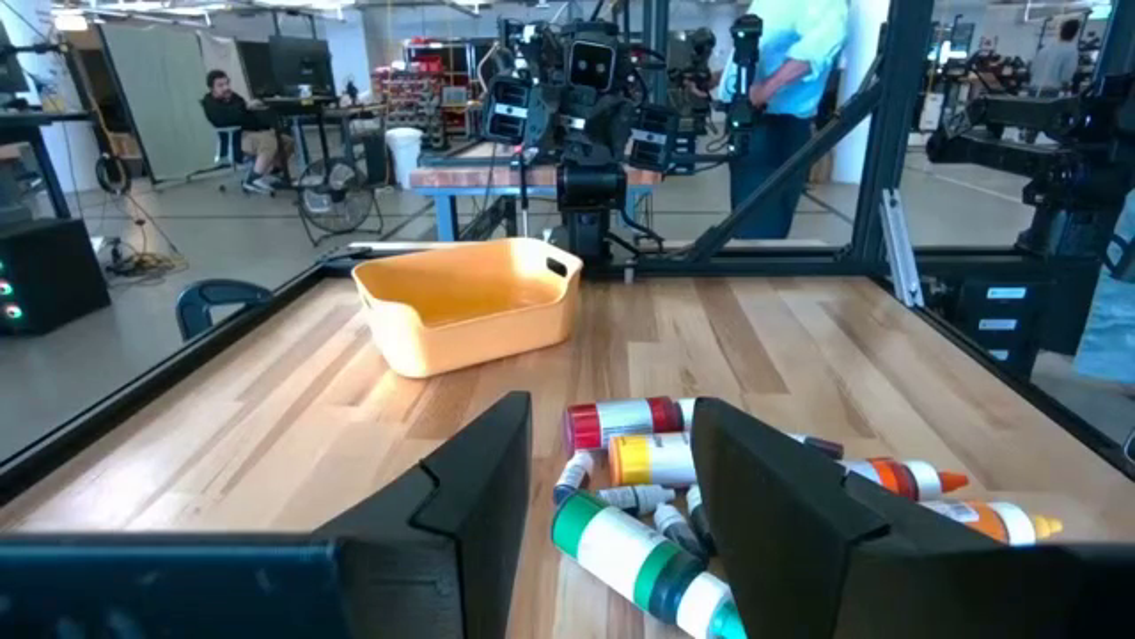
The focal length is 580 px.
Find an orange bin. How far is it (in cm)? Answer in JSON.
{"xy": [470, 302], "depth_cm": 64.1}
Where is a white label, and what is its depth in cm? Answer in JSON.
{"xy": [990, 325], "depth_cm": 73.9}
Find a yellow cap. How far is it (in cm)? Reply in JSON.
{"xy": [1047, 524], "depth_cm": 30.6}
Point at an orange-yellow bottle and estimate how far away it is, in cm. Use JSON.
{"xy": [999, 520], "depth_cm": 29.3}
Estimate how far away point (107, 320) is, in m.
2.888
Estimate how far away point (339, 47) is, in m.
4.367
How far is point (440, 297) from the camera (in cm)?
62.6
